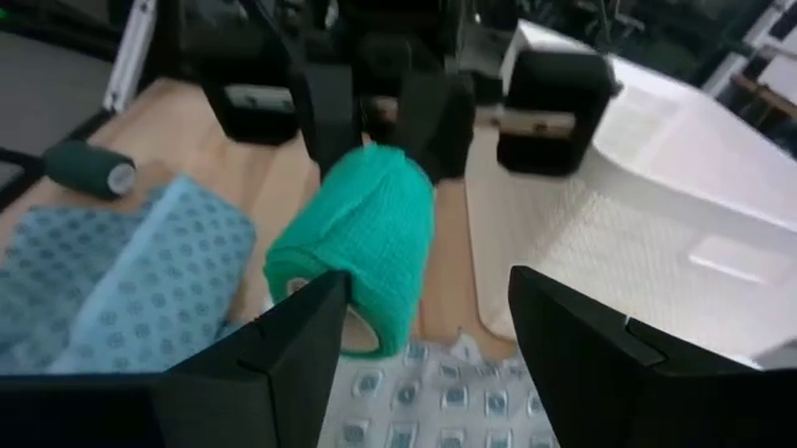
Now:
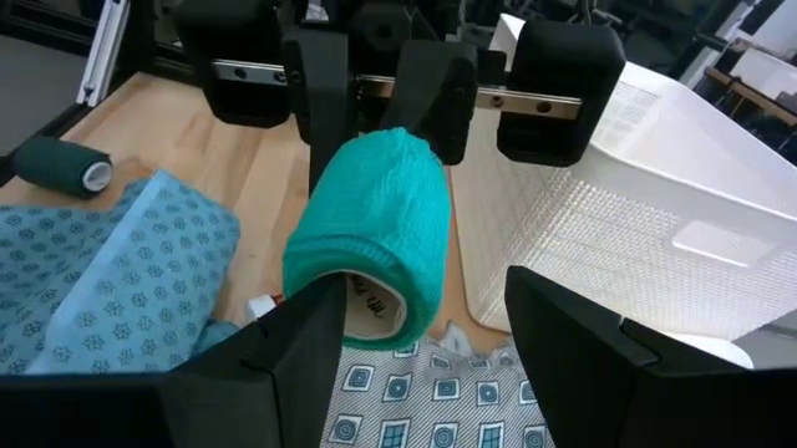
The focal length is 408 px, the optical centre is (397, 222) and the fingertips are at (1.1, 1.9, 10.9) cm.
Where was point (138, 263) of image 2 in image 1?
[159, 264]
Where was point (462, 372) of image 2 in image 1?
[471, 380]
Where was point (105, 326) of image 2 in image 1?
[126, 325]
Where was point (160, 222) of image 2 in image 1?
[180, 225]
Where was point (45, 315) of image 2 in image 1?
[70, 313]
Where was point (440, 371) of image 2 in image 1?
[448, 379]
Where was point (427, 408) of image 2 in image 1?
[435, 415]
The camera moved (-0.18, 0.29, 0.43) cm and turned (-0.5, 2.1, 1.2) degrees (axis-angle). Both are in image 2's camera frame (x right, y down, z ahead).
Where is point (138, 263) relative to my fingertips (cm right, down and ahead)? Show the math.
In image 1: (159, 264)
Lens distortion: small
Without the rotation = (159, 264) rotated by (0.5, -2.1, -1.2) degrees = (140, 267)
Shift in y = 267 - 263 = 4 px, too small to triangulate
Estimated depth: about 26.0 cm
Right of the camera: about -16.7 cm
Down from the camera: about 2.6 cm
From the fingertips = (right, down, depth) - fingertips = (-16.7, 2.6, 26.0) - (1.1, 1.9, 10.9) = (-17.8, 0.7, 15.1) cm
Between the fingers? no
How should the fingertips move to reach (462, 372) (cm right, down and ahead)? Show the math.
In image 1: (471, 380)
Lens distortion: small
Without the rotation = (471, 380) rotated by (0.5, -2.1, -1.2) degrees = (459, 374)
Shift in x = 459 - 462 = -3 px, too small to triangulate
Estimated depth: about 27.2 cm
Right of the camera = (x - centre x) * depth / focal length = (462 - 397) * 27.2 / 408 = 4.3 cm
Down from the camera = (y - centre y) * depth / focal length = (372 - 222) * 27.2 / 408 = 10.0 cm
From the fingertips = (right, down, depth) - fingertips = (4.3, 10.0, 27.2) - (1.1, 1.9, 10.9) = (3.2, 8.1, 16.3) cm
Between the fingers? no
